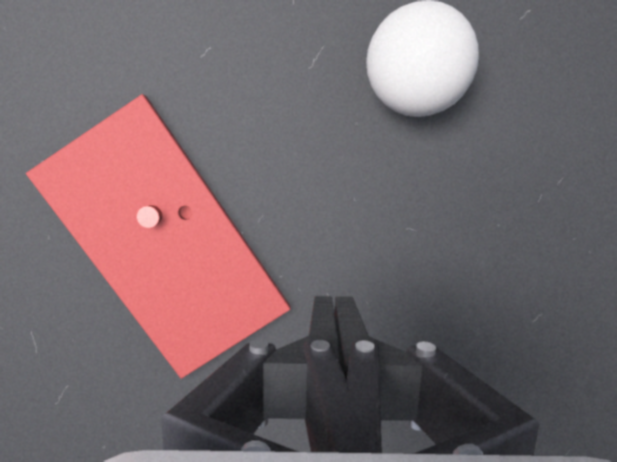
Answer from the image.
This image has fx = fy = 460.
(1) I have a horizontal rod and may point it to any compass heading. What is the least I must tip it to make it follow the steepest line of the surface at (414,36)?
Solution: 25 deg.
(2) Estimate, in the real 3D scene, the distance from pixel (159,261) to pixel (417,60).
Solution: 181 mm.
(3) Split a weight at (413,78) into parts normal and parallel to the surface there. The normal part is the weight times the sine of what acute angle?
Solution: 54 deg.
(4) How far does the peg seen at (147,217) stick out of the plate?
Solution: 8 mm.
